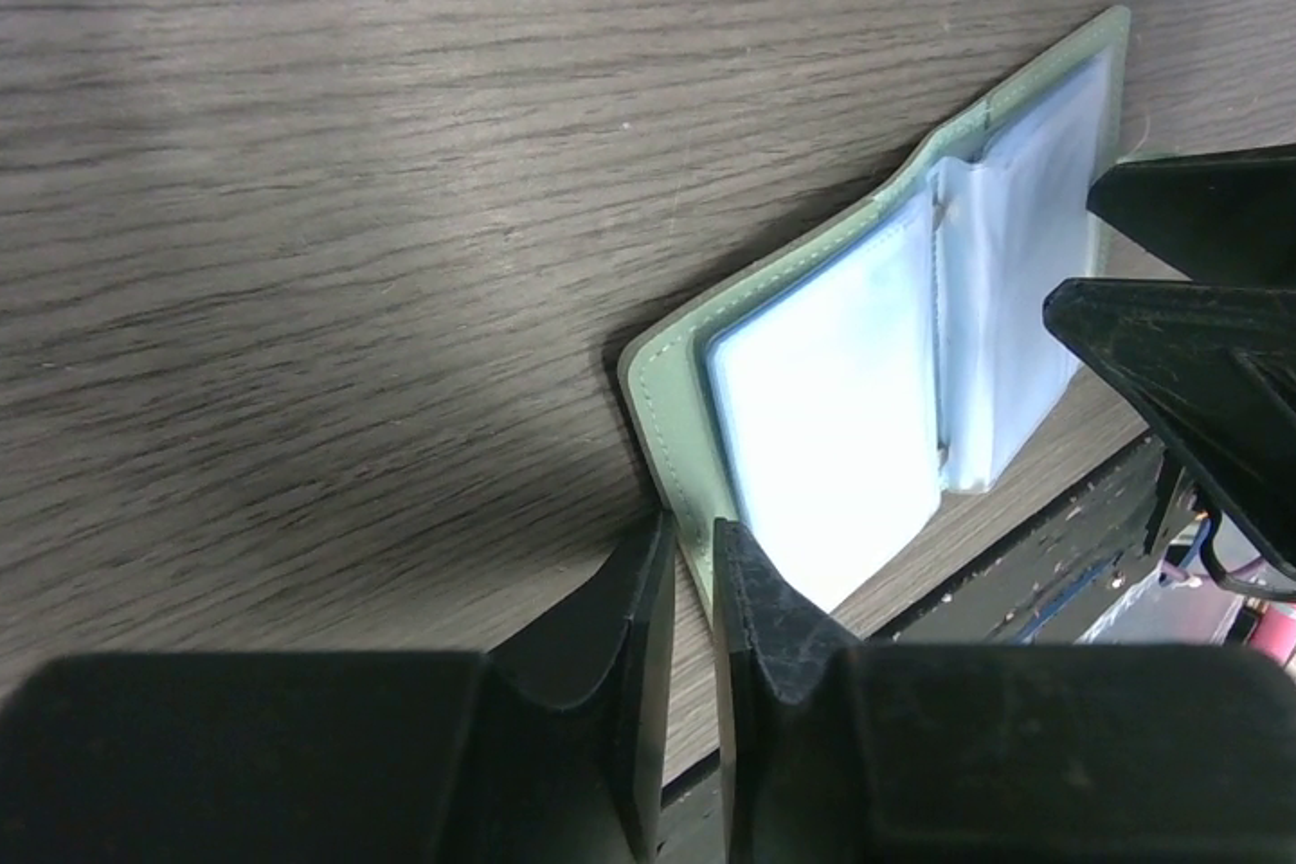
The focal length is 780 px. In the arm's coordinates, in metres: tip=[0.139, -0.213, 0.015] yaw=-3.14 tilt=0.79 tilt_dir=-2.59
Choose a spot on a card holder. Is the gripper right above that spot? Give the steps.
Card holder: at (818, 382)
Spot straight below the gripper: (669, 518)
Error right in the picture ≈ 0.032 m
Error up in the picture ≈ 0.023 m
Picture right, in the arm's axes = (cos(yaw), sin(yaw)) = (cos(-3.14), sin(-3.14)) = (-1.000, -0.002)
Picture up, in the arm's axes = (-sin(yaw), cos(yaw)) = (0.002, -1.000)
Move = error right * picture right + error up * picture up = 0.032 * (-1.000, -0.002) + 0.023 * (0.002, -1.000) = (-0.032, -0.023) m
New position = tip + move = (0.139, -0.213) + (-0.032, -0.023) = (0.107, -0.236) m
Length of the move = sqrt((-0.032)^2 + (-0.023)^2) = 0.039 m
Lined up (within 0.02 m)? 0.039 >= 0.02, so no
